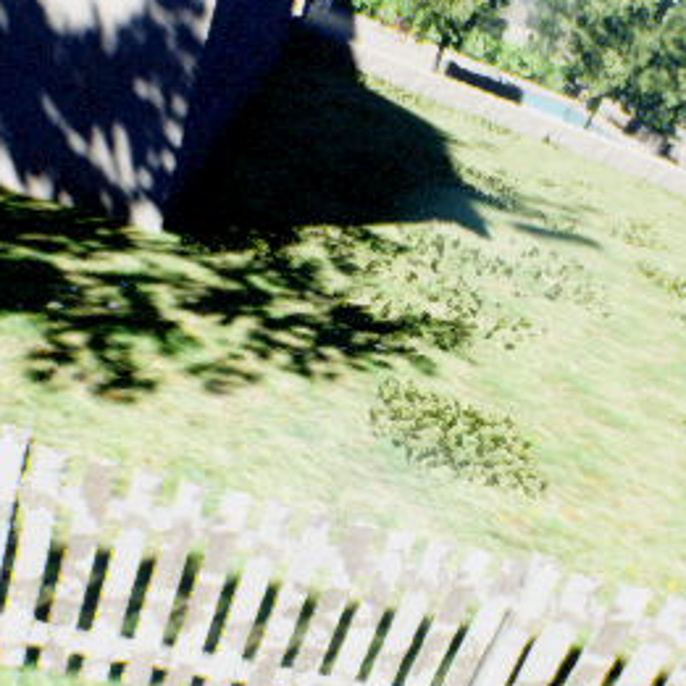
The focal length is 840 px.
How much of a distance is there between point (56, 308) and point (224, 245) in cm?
294

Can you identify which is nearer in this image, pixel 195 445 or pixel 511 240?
pixel 195 445

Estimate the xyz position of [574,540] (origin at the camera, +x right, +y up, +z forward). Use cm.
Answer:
(194, -165, 680)

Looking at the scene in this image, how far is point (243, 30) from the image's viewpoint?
12.8m

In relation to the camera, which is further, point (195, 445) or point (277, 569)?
point (195, 445)

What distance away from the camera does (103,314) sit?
788 cm

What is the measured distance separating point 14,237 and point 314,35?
76.6ft

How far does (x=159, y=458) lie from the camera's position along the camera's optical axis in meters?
6.17

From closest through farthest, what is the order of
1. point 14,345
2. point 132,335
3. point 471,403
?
1. point 14,345
2. point 132,335
3. point 471,403

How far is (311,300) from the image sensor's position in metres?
9.70

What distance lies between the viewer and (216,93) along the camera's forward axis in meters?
12.3

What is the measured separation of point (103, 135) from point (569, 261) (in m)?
8.88

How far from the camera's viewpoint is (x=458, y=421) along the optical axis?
26.6 feet

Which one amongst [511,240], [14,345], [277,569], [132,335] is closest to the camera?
[277,569]

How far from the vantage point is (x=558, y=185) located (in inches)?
912

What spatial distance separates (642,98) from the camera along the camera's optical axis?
45.6 metres

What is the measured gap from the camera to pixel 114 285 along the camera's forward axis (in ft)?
27.8

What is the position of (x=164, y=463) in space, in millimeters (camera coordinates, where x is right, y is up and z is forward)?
(-1220, -857, 6131)

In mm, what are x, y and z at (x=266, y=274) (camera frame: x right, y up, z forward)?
(-831, 783, 9989)

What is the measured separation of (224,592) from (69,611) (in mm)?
1213

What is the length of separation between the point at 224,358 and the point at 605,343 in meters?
6.29

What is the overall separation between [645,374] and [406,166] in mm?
8717

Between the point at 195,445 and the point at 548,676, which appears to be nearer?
the point at 548,676
